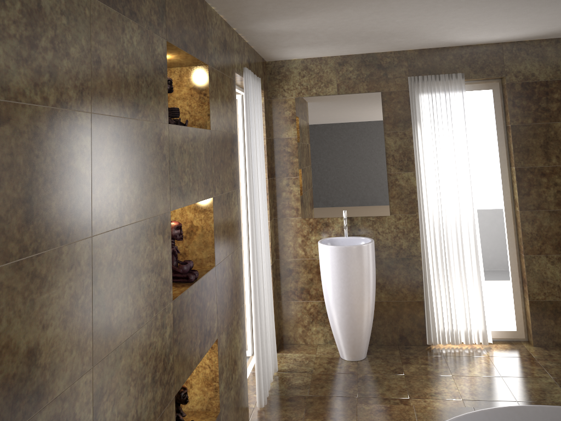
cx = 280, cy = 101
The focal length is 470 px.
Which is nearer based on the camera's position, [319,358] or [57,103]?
[57,103]

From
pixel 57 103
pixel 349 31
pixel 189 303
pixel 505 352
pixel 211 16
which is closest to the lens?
pixel 57 103

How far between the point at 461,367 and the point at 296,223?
5.39 ft

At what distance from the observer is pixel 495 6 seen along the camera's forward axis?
3.00 metres

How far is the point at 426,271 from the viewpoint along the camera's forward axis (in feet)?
13.0

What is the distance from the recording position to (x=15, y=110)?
1.09 m

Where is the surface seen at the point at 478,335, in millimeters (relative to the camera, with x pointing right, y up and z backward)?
(1604, -1896, -3836)

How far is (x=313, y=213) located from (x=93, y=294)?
2976 millimetres

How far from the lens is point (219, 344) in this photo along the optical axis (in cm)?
246

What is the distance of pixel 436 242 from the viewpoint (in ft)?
13.1

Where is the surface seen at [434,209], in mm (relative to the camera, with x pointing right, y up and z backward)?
(1306, -914, -4024)

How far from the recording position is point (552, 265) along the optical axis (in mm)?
3844

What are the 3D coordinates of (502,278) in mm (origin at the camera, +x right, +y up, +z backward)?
(2749, -2191, -5858)

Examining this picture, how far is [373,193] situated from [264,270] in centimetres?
121

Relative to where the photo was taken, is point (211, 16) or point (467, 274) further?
point (467, 274)

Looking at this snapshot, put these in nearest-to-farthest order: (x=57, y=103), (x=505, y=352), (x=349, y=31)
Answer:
(x=57, y=103) < (x=349, y=31) < (x=505, y=352)

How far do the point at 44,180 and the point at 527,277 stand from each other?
3945 millimetres

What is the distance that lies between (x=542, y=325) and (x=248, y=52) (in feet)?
10.5

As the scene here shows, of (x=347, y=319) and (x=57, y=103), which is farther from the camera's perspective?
(x=347, y=319)

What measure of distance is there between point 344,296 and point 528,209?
1.69 m

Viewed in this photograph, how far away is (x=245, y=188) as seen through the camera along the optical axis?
4080 mm

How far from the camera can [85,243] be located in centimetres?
133

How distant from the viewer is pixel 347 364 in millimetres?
3662
